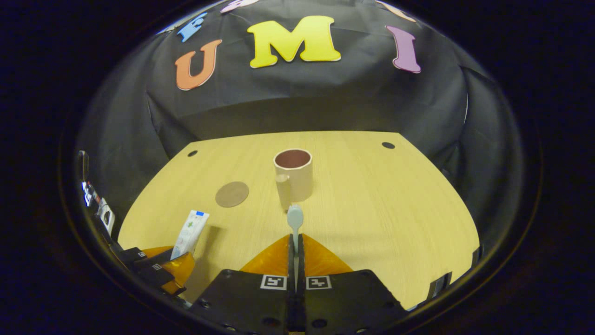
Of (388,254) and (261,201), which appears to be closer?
(388,254)

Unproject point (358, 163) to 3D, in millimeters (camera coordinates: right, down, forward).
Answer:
(182, -63, 412)

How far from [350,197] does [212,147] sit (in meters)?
0.597

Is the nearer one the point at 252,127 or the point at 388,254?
the point at 388,254

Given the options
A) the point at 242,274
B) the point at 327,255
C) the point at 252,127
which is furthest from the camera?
the point at 252,127

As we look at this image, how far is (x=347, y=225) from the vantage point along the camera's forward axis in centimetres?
26.5

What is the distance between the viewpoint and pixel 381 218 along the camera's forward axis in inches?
10.44

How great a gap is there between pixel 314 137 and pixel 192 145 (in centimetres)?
62.0

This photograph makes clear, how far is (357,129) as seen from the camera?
1.854 ft

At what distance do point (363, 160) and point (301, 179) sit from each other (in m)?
0.244

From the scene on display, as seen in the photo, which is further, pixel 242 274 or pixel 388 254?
pixel 388 254

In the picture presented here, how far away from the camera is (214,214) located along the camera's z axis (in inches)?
12.17

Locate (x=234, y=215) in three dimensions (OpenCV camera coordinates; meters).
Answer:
(-0.131, 0.082, 0.306)

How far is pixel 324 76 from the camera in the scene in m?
0.415

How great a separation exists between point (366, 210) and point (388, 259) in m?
0.127

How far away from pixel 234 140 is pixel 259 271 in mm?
644

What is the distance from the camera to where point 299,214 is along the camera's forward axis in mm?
134

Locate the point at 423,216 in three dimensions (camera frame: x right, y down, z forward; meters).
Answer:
(0.286, 0.087, 0.243)

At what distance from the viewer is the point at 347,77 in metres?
0.403

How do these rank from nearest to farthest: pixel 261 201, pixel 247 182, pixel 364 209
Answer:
pixel 364 209
pixel 261 201
pixel 247 182

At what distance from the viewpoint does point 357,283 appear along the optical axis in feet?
0.200

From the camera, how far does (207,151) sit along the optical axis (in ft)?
1.860
